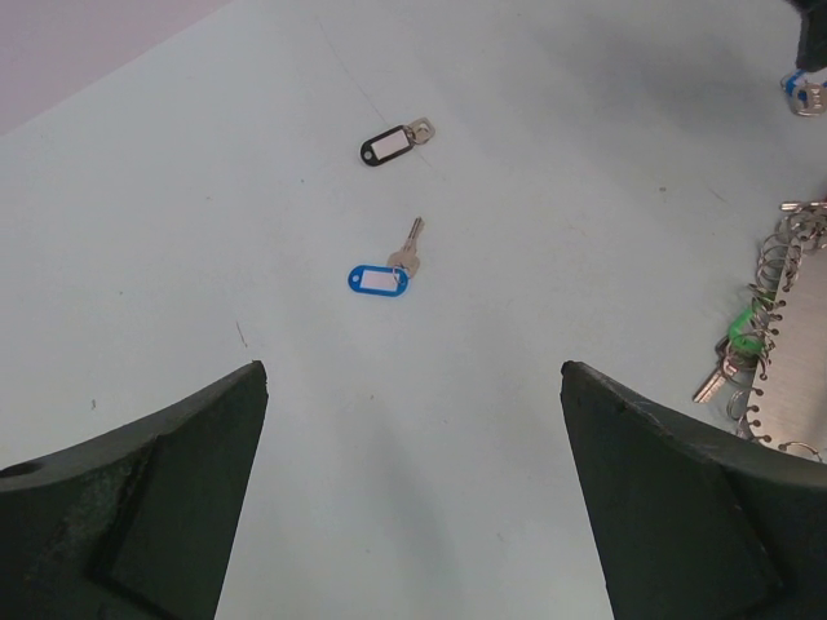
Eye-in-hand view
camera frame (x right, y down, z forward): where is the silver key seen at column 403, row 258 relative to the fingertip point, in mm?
(-9, -60, 240)

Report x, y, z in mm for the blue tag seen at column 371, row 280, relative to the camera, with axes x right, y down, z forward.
(-36, -26, 388)

